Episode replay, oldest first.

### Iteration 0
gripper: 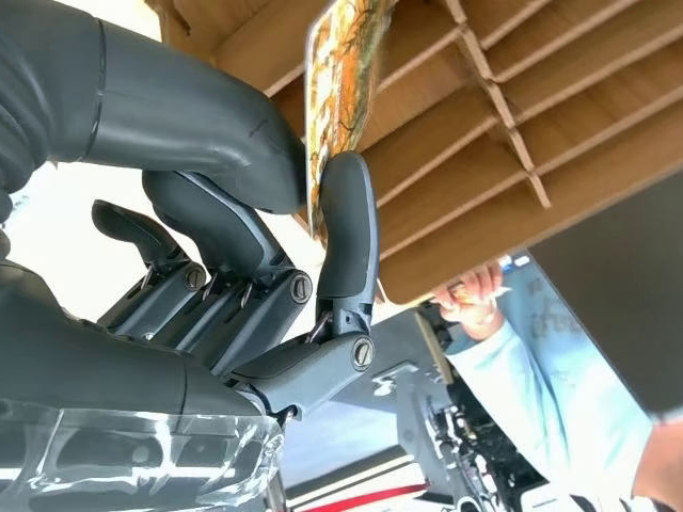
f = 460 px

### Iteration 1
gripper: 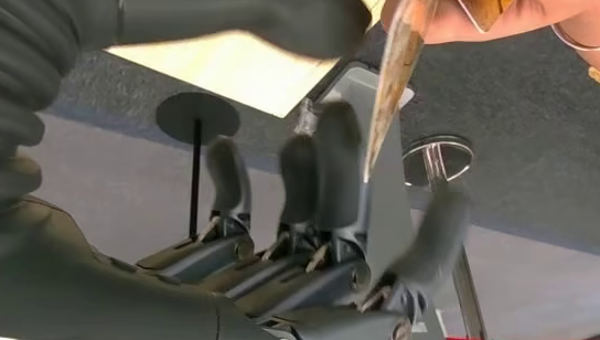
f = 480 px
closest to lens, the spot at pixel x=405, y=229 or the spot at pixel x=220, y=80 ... the spot at pixel x=220, y=80
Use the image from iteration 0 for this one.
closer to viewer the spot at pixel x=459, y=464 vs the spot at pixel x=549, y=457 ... the spot at pixel x=549, y=457
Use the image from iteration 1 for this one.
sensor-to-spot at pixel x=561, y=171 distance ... 239.9 centimetres
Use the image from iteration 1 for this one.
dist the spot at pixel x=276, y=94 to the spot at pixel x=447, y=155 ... 176.6 centimetres
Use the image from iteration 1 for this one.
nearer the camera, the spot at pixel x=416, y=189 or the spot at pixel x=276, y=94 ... the spot at pixel x=276, y=94
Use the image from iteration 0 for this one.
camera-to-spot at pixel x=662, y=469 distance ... 70.9 centimetres
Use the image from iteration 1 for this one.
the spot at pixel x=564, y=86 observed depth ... 182.2 centimetres
